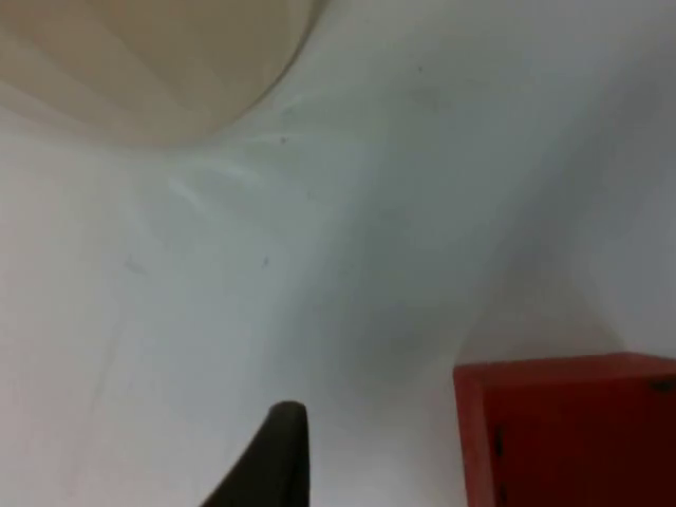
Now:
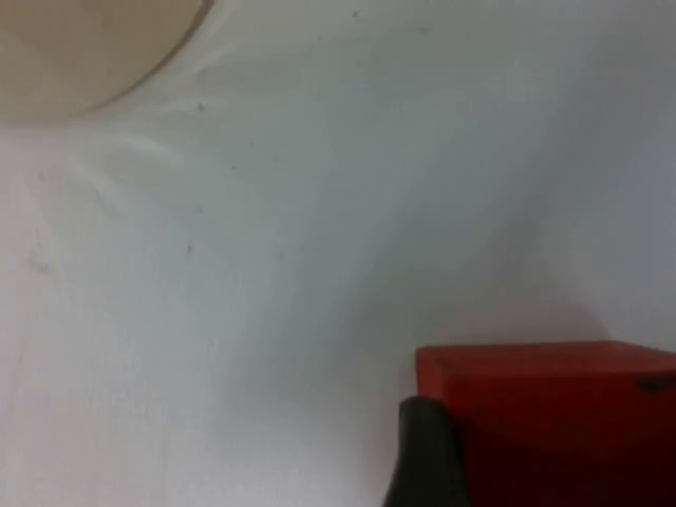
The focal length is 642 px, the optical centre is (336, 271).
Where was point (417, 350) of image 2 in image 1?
[454, 368]
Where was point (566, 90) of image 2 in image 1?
[607, 147]
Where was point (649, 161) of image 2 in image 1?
out of view
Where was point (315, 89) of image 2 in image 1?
[381, 131]
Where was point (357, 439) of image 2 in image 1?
[398, 448]
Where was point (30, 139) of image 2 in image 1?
[127, 159]
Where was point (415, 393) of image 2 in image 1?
[453, 410]
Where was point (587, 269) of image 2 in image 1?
[617, 309]
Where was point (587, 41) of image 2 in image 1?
[628, 106]
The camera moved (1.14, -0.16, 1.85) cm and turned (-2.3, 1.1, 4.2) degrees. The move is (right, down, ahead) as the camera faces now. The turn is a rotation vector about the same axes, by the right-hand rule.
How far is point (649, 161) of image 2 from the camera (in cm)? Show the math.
Same point in image 1: out of view, so can't triangulate
Estimated depth ≈ 16.1 cm
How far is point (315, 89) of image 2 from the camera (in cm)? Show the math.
Same point in image 1: (381, 131)
Lens distortion: small
With the camera's turn undone = (381, 131) rotated by (2.3, -1.1, -4.2) degrees = (358, 101)
Parallax in x = 358 − 315 = 43 px
Pixels from centre = 358 − 336 = 22 px
Depth = (focal length × move right − pixels from centre × move ahead) ÷ parallax = (642 × 1.14 − 22 × 1.85) ÷ 43 = (731.88 − 40.7) ÷ 43 = 691.18 ÷ 43 = 16.1 cm
